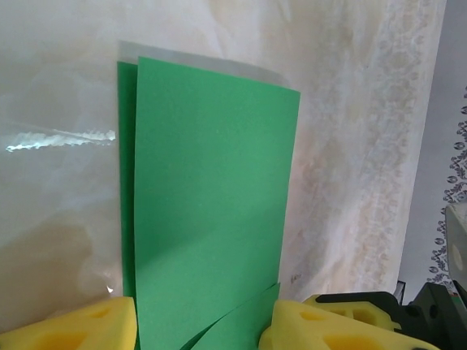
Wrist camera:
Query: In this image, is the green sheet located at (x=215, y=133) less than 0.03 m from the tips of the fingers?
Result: no
